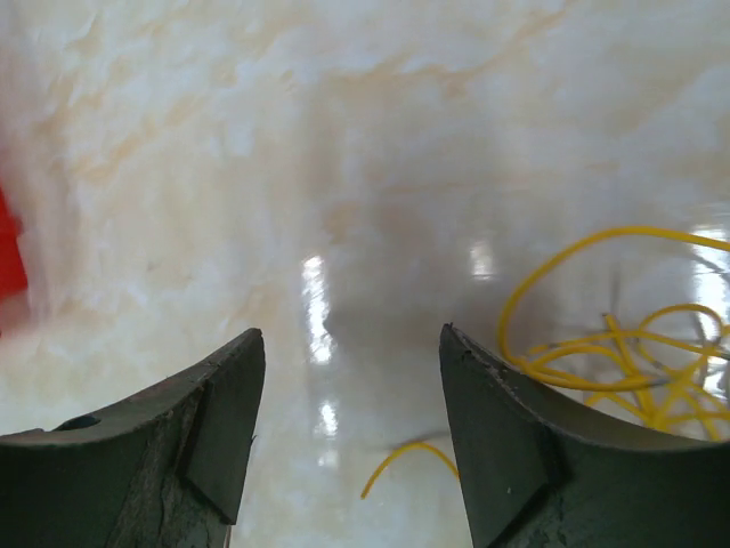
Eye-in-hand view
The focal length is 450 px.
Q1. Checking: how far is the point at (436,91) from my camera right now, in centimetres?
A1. Approx. 15 centimetres

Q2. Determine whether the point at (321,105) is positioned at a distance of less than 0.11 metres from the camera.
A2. No

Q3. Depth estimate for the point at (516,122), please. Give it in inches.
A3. Approx. 6 inches

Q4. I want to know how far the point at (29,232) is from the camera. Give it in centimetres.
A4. Approx. 23 centimetres

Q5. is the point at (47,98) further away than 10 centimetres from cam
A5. Yes

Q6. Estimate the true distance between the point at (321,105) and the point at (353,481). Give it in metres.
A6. Approx. 0.14 metres

